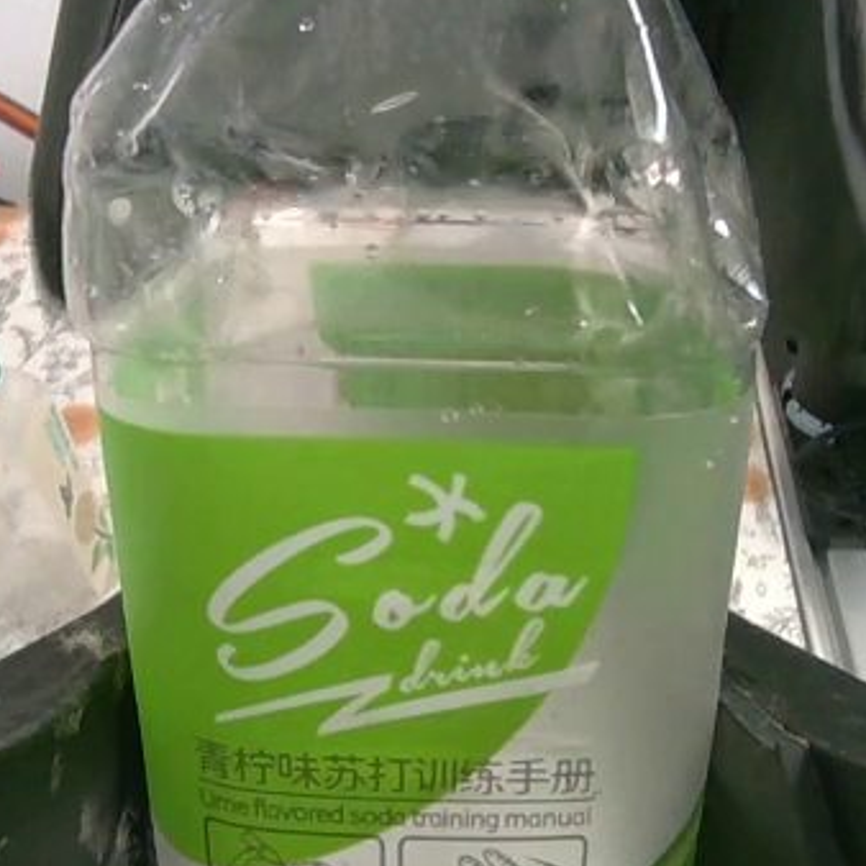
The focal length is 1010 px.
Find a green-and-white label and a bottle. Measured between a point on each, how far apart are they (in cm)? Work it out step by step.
Green-and-white label: at (429, 659), depth ≈ 7.9 cm
Bottle: at (411, 242), depth ≈ 7.4 cm
Offset across the image ≈ 3.2 cm
Depth offset = 7.9 - 7.4 = 0.5 cm
Total distance = √(offset across the image² + depth offset²) = √(3.2² + 0.5²) = 3.2 cm
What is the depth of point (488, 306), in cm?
7.4
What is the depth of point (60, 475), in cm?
48.3
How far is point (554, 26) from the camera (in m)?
0.080
